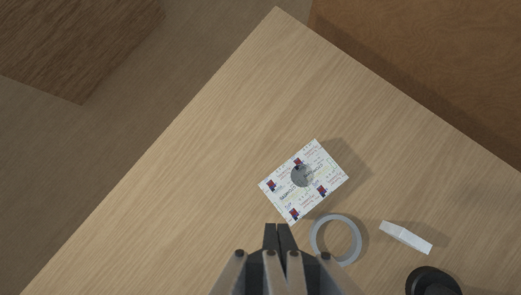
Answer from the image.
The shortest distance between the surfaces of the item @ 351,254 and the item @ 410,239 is 0.05 metres.
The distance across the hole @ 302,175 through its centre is 0.04 metres.
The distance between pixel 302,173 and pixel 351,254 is 0.18 metres.
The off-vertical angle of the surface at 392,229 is 0°.
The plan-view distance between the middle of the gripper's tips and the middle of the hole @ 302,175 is 0.07 metres.
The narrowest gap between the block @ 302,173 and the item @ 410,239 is 0.12 metres.
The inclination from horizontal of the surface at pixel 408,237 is 0°.
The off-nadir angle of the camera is 9°.
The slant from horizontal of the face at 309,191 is 0°.
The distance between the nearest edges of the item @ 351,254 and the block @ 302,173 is 0.04 metres.
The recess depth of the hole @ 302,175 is 0.04 metres.
